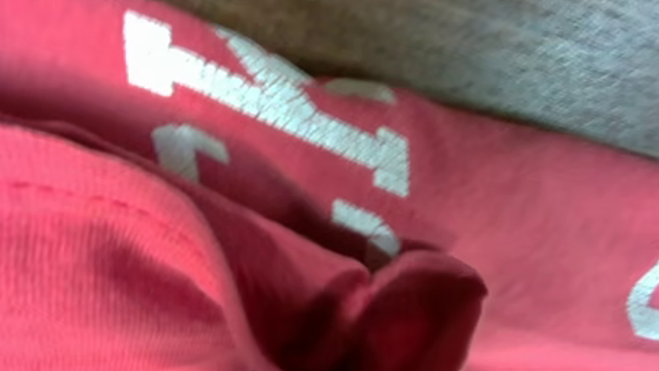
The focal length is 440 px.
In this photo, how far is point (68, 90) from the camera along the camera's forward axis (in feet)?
0.210

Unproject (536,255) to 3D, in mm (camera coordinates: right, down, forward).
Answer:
(44, 15, 93)

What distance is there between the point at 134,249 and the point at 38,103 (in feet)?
0.094

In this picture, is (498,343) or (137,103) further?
(498,343)

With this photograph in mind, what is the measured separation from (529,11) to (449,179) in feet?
0.105

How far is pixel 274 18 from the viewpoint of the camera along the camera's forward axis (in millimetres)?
71

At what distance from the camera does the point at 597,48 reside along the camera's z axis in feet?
0.273

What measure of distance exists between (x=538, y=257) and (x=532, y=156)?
0.076 feet

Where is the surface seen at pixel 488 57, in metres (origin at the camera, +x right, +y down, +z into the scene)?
(0.029, -0.023, 0.080)

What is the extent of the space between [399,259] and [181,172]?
0.145 ft

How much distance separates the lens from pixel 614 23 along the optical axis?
0.267ft

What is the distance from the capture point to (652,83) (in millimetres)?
89

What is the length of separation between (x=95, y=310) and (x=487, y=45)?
8.6cm

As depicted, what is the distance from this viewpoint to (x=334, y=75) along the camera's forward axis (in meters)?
0.077

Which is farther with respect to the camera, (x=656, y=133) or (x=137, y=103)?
(x=656, y=133)

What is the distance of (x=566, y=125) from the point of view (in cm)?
9.0

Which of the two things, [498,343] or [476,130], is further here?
[498,343]

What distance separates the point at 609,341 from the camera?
10.9 cm

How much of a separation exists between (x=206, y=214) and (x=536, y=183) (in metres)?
0.063

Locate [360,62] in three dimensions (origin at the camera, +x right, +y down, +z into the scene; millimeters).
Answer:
(5, -21, 77)

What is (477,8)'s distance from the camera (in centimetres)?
7.6
